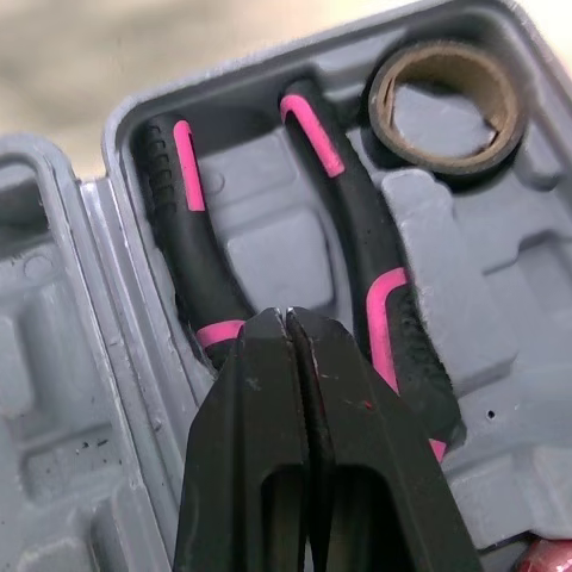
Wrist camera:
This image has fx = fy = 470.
The pink-handled pliers sits 11.0 centimetres from the camera.
Along the camera's viewing axis, the tape roll is 11.8 centimetres out.
The estimated width of the tape roll is 3.8 centimetres.
The straight-line distance between the pink-handled pliers and the tape roll is 4.6 centimetres.
